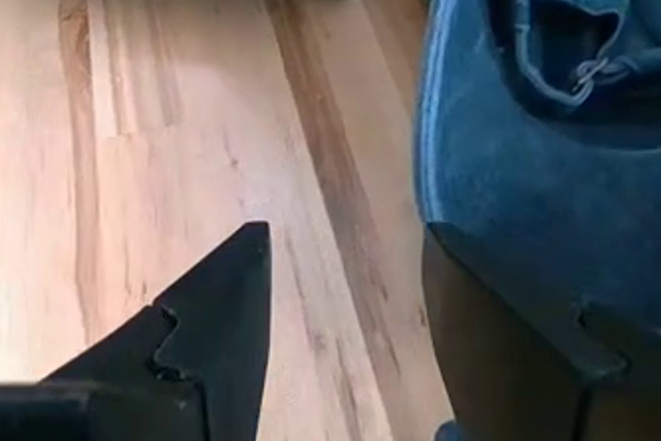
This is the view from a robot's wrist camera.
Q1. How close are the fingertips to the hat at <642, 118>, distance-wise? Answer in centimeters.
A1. 18.2

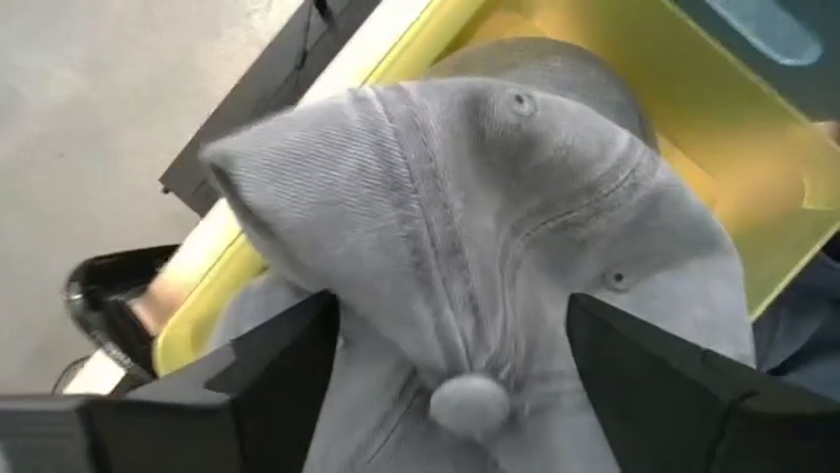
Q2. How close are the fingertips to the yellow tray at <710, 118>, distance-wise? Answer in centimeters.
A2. 18.4

